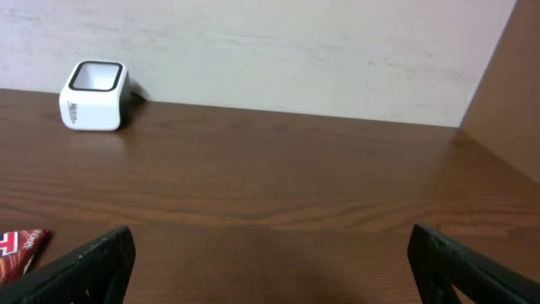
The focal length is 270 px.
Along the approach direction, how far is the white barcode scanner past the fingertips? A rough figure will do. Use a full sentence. Moving straight along its axis, the tool tip reaches the level of the white barcode scanner after 35 cm.
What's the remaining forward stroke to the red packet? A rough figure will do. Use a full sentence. The fingertips would draw level with the red packet after a forward move of 11 cm.
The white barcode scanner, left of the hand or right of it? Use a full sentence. Relative to my fingers, the white barcode scanner is on my left.
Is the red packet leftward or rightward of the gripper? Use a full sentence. To line up with the red packet, the gripper must shift left.
